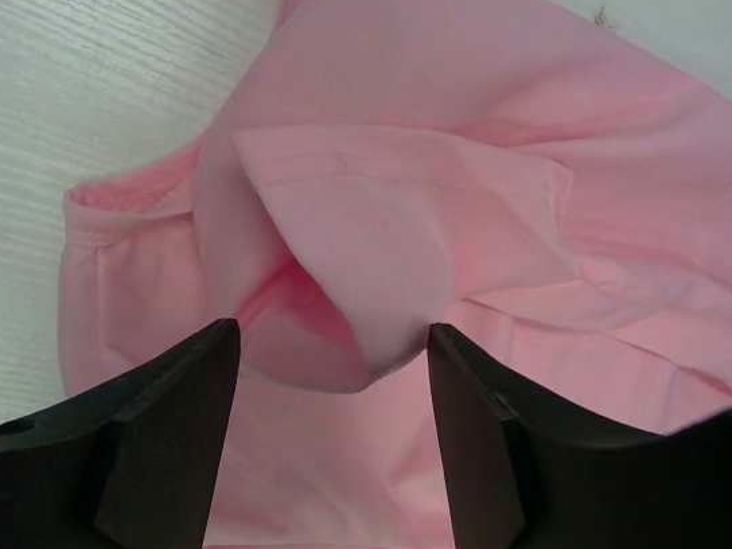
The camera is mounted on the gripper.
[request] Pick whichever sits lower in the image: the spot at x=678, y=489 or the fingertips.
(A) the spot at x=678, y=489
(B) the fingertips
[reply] A
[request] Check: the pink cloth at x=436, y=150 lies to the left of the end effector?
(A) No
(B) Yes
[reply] A
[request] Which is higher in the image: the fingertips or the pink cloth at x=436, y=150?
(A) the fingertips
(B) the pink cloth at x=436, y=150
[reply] B
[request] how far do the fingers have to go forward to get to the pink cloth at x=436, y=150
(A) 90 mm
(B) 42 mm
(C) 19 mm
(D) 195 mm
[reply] A
